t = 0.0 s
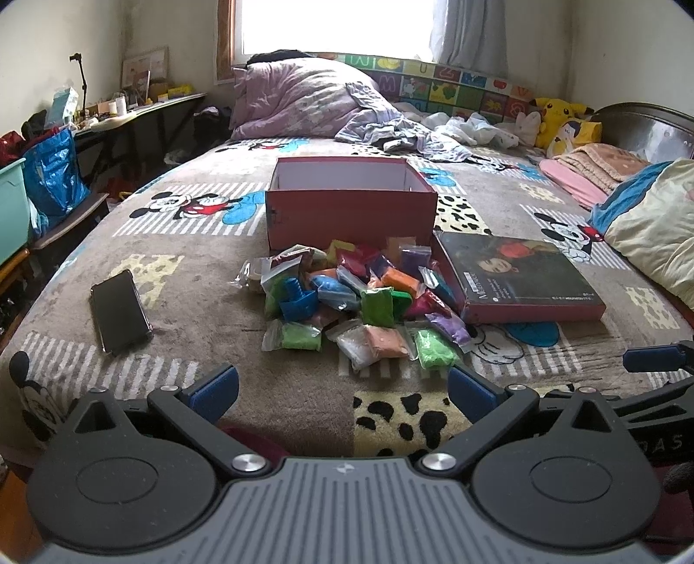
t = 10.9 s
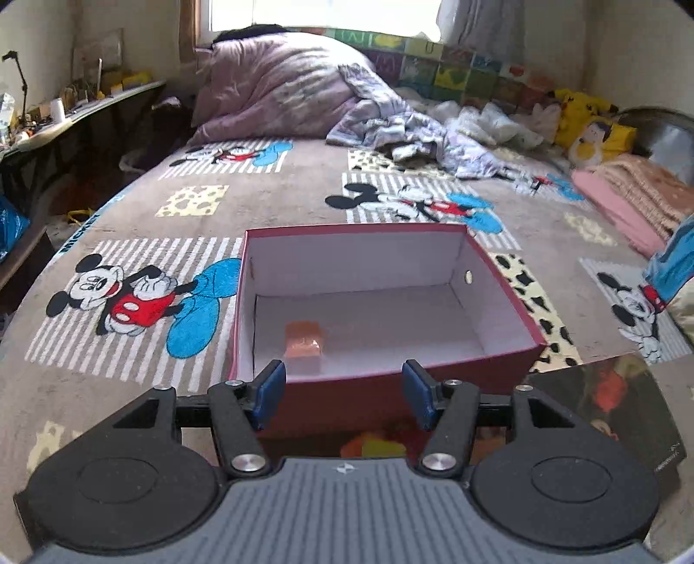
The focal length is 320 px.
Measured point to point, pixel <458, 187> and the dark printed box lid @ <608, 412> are 63.2 centimeters apart.
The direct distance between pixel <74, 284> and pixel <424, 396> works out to 56.9 centimeters.
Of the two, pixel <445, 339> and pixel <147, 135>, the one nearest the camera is pixel <445, 339>.
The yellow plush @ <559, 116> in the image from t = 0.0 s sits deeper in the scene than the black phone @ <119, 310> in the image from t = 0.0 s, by 101.9 centimeters.
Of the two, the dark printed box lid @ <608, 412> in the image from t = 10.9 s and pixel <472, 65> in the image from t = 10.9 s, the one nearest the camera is the dark printed box lid @ <608, 412> in the image from t = 10.9 s.
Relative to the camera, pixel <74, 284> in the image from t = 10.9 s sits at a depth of 40.7 centimeters.
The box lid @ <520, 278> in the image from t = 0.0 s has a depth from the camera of 45.2 centimeters.
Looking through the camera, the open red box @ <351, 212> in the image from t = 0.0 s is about 49.5 centimeters away.
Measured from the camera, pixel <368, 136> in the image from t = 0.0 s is 119.5 centimeters away.
